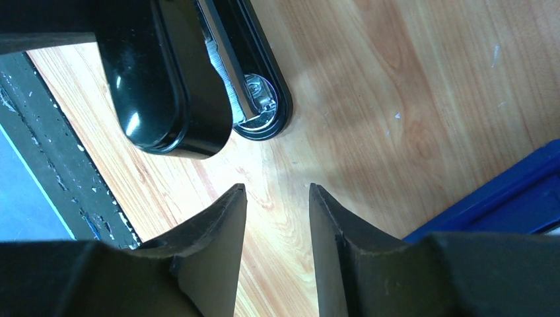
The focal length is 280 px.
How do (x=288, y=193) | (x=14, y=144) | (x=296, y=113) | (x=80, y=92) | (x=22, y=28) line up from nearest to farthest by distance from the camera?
(x=22, y=28) < (x=296, y=113) < (x=288, y=193) < (x=80, y=92) < (x=14, y=144)

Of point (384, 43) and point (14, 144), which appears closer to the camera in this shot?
point (384, 43)

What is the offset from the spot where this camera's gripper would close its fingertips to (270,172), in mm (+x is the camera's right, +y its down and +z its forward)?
(2, -9, 21)

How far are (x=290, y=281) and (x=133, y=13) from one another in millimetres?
181

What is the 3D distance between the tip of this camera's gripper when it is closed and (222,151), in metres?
0.049

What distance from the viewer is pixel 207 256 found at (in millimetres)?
71

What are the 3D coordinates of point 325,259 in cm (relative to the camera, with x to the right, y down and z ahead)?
(1.5, 3.3, 9.0)

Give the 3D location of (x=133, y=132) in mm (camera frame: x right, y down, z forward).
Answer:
(-41, -7, 80)

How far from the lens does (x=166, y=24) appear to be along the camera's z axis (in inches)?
3.08

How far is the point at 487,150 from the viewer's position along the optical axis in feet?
0.375

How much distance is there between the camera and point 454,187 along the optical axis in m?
0.125

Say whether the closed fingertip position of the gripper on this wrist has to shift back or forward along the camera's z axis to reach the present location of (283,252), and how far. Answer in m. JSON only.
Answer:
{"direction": "forward", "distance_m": 0.041}

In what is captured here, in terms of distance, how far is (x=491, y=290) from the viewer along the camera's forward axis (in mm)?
30

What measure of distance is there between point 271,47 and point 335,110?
0.045 metres

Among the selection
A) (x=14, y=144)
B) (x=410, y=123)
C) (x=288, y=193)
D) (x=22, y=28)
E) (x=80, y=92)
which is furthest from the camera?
(x=14, y=144)

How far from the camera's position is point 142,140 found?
0.080 meters

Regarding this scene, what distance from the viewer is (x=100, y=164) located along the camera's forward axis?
25.8 cm

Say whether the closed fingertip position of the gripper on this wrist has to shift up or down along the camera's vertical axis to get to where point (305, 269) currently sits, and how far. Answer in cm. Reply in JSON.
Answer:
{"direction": "down", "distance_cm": 5.6}

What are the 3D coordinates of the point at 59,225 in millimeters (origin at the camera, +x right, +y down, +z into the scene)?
(-266, 84, 344)

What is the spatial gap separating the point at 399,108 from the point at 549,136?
5.3 centimetres

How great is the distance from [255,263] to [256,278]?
15mm

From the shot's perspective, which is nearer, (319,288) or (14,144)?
(319,288)

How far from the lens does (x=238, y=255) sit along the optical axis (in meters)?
0.119

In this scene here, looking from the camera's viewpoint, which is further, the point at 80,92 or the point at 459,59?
the point at 80,92

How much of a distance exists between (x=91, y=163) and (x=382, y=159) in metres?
0.258

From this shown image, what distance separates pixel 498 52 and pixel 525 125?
29 millimetres

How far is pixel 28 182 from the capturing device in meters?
0.338
